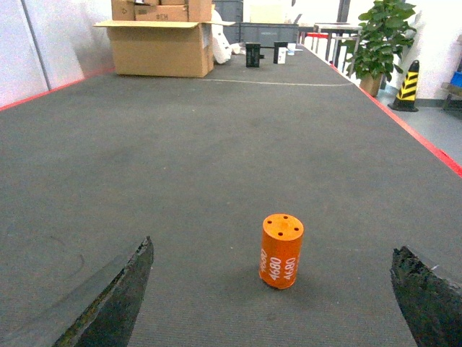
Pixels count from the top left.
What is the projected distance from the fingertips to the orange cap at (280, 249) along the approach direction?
152 mm
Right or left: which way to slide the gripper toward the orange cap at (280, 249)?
right
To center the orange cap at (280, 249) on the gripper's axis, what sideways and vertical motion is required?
36 mm right, 148 mm down
